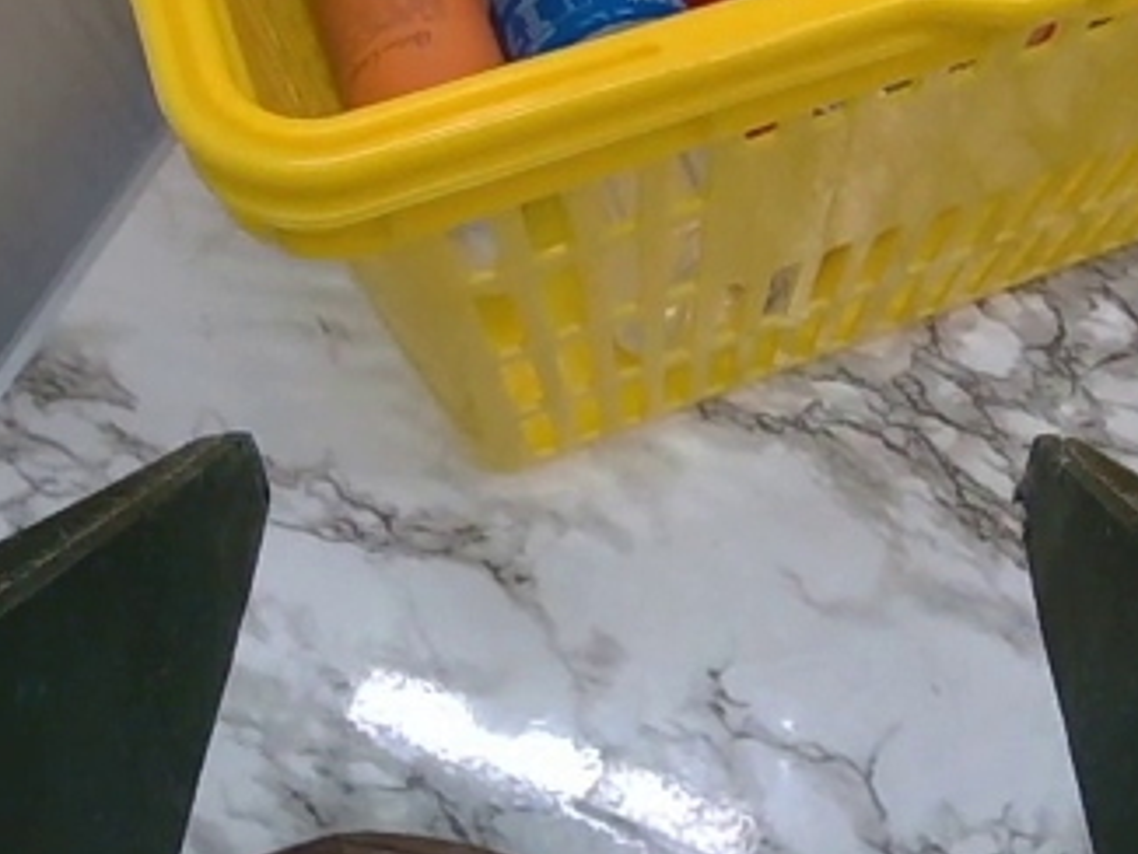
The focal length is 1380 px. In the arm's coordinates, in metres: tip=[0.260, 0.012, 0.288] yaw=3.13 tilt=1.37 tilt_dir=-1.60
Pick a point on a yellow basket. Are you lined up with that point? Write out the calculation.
Yellow basket: pixel (618, 113)
Where the gripper would land if lowered straight down: (608, 831)
Offset right in the image ≈ -0.003 m
Offset up in the image ≈ 0.077 m
Image right, in the arm's axes = (cos(yaw), sin(yaw)) = (cos(3.13), sin(3.13)) = (-1.000, 0.012)
Image up, in the arm's axes = (-sin(yaw), cos(yaw)) = (-0.012, -1.000)
Move = offset right × image right + offset up × image up = -0.003 × (-1.000, 0.012) + 0.077 × (-0.012, -1.000) = (0.002, -0.077) m
Target = tip + move = (0.260, 0.012) + (0.002, -0.077) = (0.262, -0.065) m
Distance to move = √(0.002² + (-0.077)²) = 0.077 m
Lined up (within 0.02 m)? 0.077 ≥ 0.02, so no
